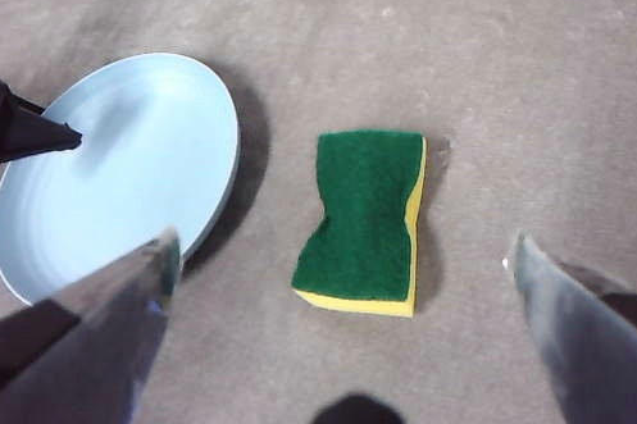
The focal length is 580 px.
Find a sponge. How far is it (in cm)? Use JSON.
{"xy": [364, 218], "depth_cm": 32.3}
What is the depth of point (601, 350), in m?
0.097
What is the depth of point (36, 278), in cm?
40.1
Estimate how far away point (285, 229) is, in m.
0.376
